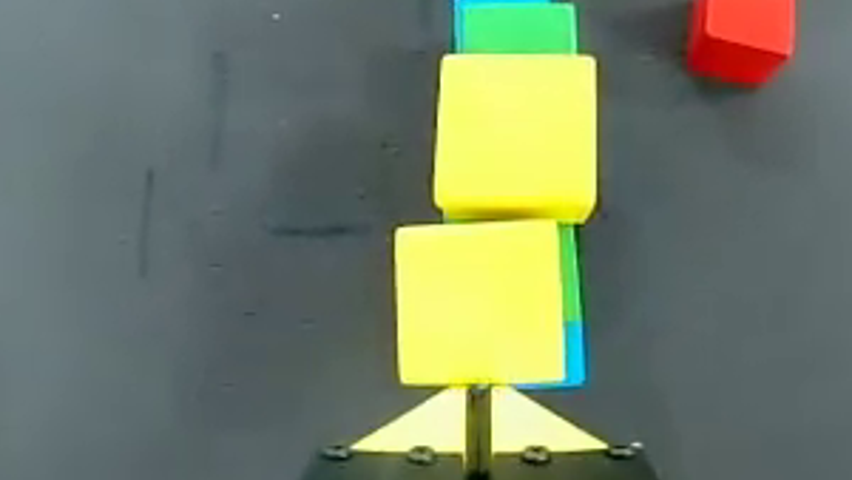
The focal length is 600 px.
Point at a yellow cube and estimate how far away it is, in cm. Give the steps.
Position in the image: (478, 285)
Edge pixels: (399, 307), (561, 301)
Apparent size = √((561 − 399)² + (307 − 301)²) = 162 px
Actual size ≈ 3.0 cm
Distance from the camera = focal length × actual size ÷ apparent size = 600 × 3.0 ÷ 162 = 11.1 cm
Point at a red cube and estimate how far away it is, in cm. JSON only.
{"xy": [742, 29], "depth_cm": 17.5}
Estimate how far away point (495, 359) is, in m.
0.10
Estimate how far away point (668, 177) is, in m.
0.20
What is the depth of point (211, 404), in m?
0.20
